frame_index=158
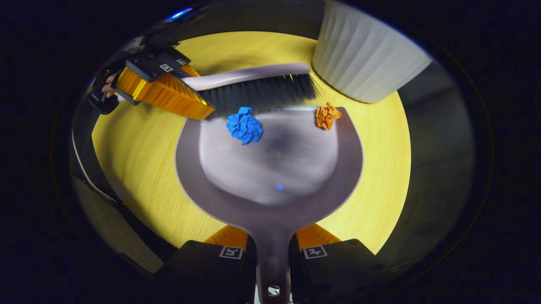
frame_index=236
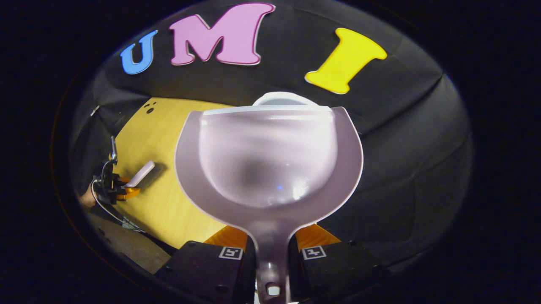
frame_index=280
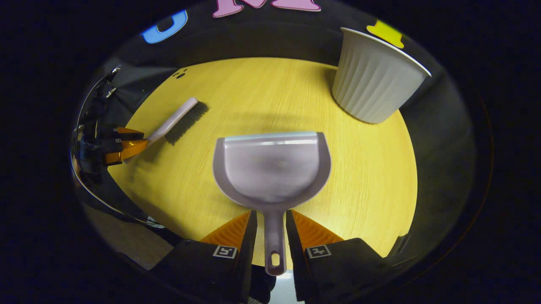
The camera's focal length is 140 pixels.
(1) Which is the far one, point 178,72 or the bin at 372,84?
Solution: point 178,72
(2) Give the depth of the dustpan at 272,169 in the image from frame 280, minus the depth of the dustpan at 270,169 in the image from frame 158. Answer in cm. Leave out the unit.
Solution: 4.5
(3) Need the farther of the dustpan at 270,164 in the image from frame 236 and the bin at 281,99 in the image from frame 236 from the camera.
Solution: bin
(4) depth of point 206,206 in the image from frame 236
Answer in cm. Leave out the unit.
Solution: 11.0
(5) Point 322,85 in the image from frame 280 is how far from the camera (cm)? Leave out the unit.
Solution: 32.9
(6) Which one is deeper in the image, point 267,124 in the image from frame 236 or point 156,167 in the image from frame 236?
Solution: point 156,167 in the image from frame 236
